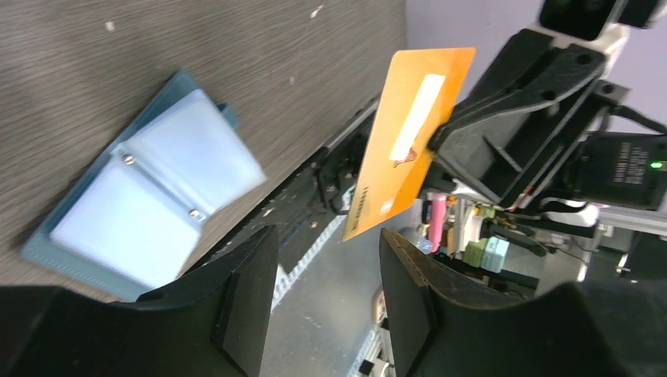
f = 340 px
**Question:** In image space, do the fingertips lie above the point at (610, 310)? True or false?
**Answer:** true

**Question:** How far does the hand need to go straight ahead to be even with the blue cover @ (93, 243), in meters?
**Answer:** around 0.028 meters

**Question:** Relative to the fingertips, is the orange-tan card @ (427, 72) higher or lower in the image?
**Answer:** higher

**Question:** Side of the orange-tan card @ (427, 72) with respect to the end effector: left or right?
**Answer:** right

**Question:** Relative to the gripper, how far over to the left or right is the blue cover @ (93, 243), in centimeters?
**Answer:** left by 14.6 centimeters

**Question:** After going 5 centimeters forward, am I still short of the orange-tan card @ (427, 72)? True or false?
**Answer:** false

